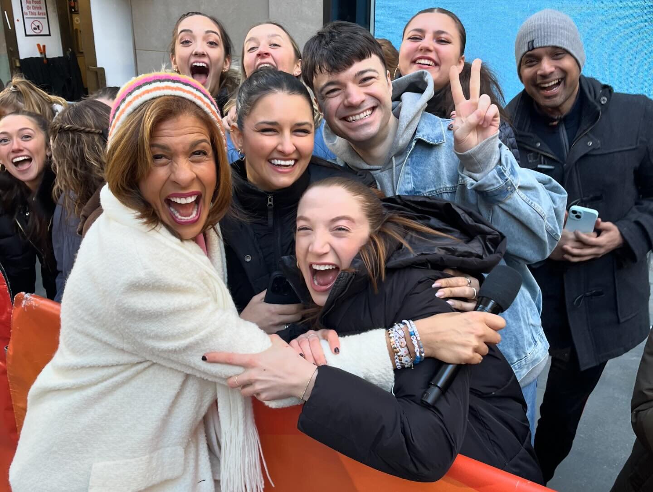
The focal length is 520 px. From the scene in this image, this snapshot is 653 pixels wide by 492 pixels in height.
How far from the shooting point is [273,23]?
3520 mm

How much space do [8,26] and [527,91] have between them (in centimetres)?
847

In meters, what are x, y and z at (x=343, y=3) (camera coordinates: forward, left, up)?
(6.34, -0.21, 2.96)

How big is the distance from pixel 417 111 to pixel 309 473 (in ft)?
4.73

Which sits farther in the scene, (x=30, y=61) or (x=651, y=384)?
(x=30, y=61)

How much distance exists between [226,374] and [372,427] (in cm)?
44

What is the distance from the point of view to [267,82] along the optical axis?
2014 millimetres

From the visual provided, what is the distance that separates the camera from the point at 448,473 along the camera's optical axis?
1438 millimetres

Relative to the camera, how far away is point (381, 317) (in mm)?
1559

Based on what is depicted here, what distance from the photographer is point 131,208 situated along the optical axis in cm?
151

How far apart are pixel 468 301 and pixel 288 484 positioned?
858mm

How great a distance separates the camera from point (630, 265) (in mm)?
2635

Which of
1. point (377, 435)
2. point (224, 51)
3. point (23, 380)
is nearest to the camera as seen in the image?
point (377, 435)

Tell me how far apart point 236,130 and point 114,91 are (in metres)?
1.93

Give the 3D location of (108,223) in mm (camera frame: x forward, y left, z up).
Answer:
(1518, 635, 65)

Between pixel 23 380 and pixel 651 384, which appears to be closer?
pixel 651 384

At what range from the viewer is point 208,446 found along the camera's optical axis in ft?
5.69

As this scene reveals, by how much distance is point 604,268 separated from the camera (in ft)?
8.61

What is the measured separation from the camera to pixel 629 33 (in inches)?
193

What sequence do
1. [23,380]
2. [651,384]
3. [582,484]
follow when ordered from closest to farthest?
[651,384] < [23,380] < [582,484]

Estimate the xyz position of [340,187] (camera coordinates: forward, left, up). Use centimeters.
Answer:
(179, -5, 20)

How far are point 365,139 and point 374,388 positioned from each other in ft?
3.71

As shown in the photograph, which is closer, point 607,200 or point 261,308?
point 261,308
